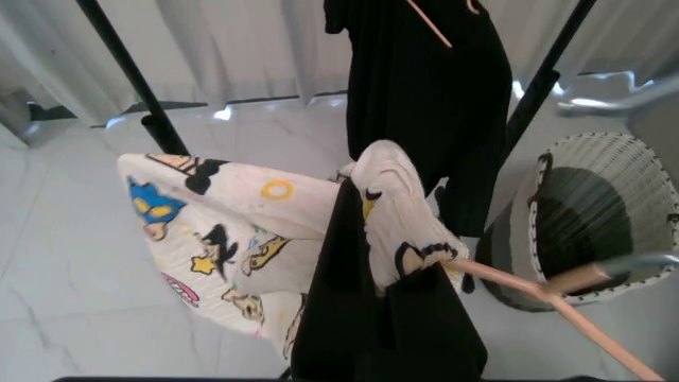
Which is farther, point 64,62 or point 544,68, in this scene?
point 64,62

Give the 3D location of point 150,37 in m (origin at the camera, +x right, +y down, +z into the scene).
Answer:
(-0.718, -0.591, 1.292)

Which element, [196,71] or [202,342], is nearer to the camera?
[202,342]

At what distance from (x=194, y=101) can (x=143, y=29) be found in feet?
1.254

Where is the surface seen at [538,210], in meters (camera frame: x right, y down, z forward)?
(0.687, 0.061, 1.186)

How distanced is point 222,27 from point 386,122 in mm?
969

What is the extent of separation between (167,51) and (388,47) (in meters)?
1.157

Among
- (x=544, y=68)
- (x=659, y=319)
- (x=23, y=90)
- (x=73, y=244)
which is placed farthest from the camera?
(x=23, y=90)

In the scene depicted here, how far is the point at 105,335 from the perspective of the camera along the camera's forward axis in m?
1.113

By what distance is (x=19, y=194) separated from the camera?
4.545 ft

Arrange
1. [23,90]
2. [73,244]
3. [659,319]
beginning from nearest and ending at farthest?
[659,319] → [73,244] → [23,90]

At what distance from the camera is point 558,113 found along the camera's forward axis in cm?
155.3

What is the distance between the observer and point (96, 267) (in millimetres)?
1233

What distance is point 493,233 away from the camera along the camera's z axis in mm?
1052

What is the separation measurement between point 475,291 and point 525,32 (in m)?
1.068

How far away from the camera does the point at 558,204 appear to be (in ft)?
3.796

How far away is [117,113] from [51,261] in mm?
701

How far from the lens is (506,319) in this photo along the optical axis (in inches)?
43.73

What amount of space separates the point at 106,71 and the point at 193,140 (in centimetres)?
43.8

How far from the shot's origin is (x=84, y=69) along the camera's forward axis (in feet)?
4.472

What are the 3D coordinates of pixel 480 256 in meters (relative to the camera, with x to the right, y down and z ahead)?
(0.471, 0.212, 1.154)

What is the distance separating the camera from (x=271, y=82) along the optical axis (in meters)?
1.555
